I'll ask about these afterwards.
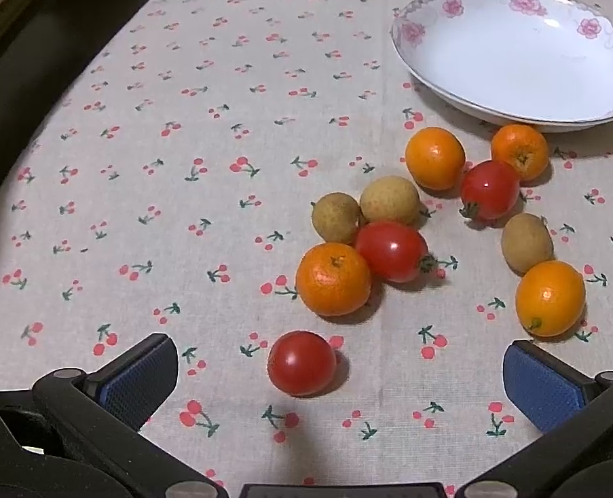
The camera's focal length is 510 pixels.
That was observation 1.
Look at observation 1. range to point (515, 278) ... 24 cm.
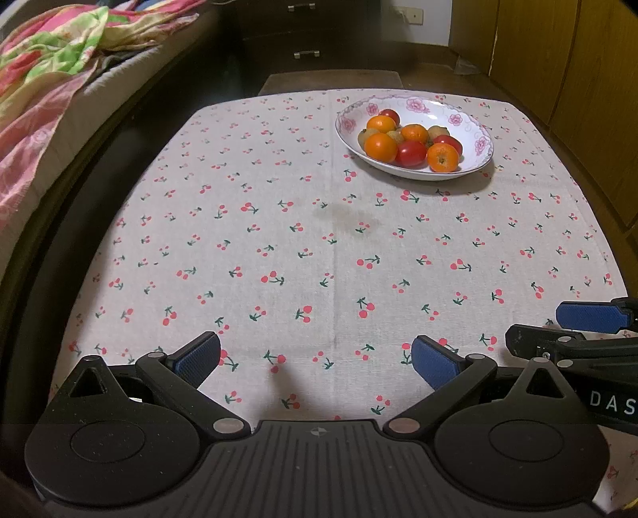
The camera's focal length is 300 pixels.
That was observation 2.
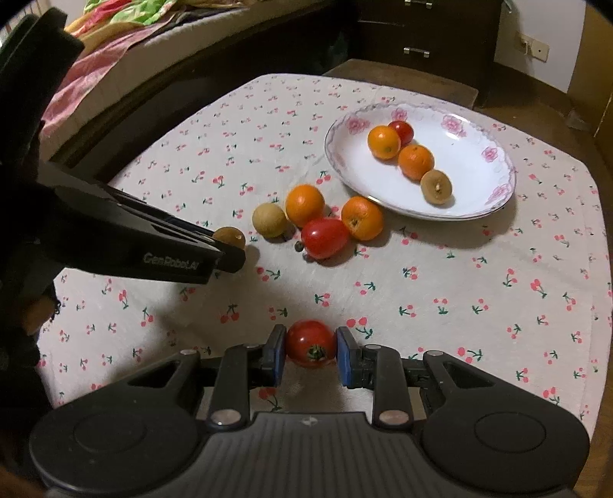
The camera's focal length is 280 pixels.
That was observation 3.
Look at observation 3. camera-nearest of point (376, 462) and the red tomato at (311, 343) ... Point (376, 462).
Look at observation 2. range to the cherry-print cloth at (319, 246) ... 26 cm.
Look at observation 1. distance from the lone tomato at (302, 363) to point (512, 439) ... 10 cm.
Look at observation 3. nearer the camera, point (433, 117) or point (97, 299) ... Point (97, 299).
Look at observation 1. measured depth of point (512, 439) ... 19 cm.
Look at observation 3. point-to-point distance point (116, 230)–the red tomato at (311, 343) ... 10 cm.
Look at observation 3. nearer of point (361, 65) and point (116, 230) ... Point (116, 230).
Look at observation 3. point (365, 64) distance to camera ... 49 cm.
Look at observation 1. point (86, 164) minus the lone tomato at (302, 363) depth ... 11 cm.
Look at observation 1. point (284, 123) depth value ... 32 cm.
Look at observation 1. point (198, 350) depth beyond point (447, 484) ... 5 cm.
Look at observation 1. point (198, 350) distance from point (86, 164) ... 17 cm.
